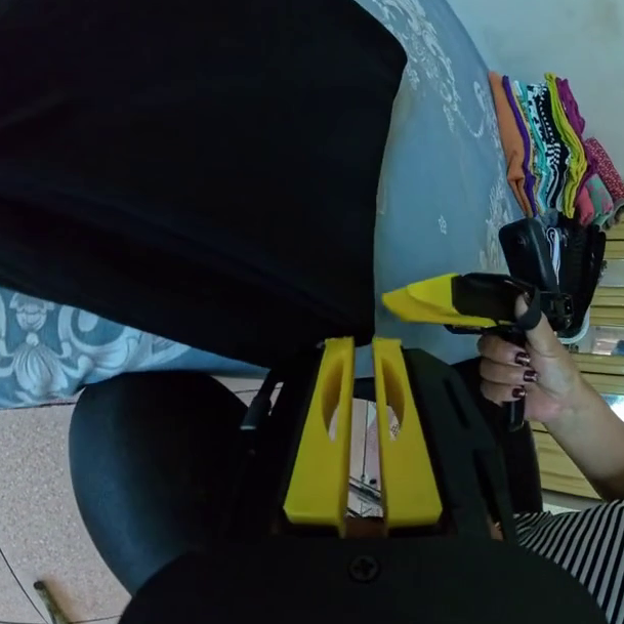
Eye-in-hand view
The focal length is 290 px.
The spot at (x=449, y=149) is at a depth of 42.5 cm.
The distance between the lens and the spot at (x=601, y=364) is 106.5 cm.
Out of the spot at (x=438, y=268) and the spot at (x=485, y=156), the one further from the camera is the spot at (x=485, y=156).
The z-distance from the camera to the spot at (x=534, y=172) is 66.0 cm.
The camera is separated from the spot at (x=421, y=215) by 35.3 cm.
